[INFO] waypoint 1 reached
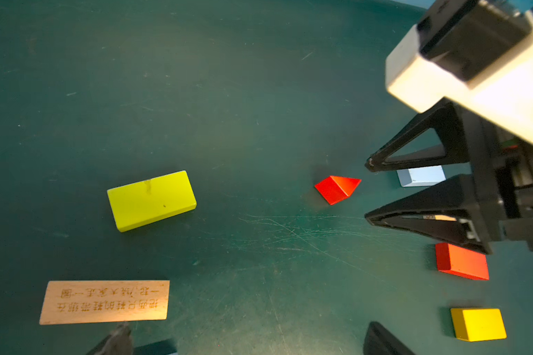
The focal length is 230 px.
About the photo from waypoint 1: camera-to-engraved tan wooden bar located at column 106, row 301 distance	15.9 cm
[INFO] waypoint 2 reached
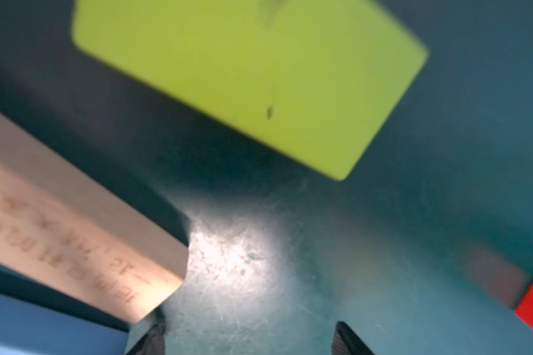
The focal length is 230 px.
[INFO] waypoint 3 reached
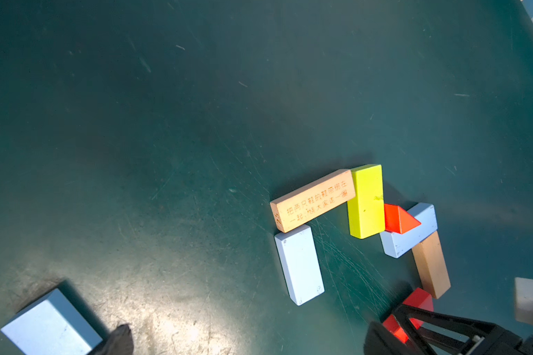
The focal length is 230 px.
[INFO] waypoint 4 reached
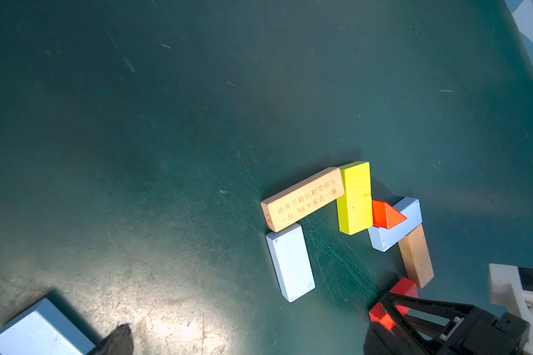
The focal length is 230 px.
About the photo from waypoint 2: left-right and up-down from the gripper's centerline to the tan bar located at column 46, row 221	left 5.0 cm and up 5.5 cm
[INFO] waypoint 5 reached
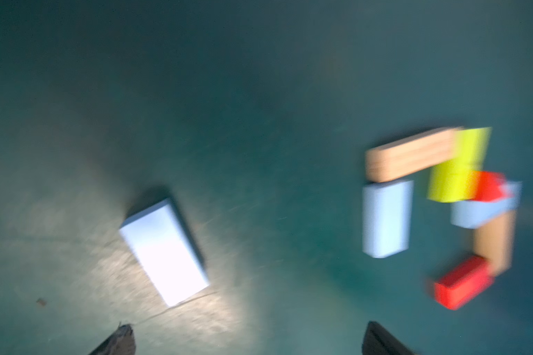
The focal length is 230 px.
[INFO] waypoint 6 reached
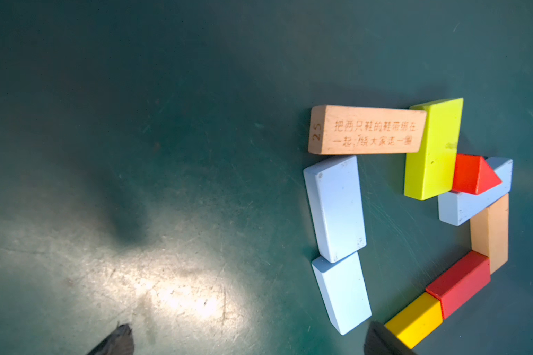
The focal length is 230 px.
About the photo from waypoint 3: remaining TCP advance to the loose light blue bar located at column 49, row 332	2.8 cm
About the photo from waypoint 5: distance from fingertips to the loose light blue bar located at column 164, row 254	7.3 cm
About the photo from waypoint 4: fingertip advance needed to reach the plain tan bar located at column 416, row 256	13.2 cm
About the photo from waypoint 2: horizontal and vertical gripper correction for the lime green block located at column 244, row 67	left 0.1 cm and up 8.6 cm
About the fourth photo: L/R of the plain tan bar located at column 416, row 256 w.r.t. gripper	right
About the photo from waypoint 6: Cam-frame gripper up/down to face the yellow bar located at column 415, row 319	down
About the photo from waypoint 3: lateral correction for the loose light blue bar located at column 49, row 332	left
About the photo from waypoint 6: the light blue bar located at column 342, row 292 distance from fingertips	9.3 cm
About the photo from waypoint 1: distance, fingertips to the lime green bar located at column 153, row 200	12.1 cm
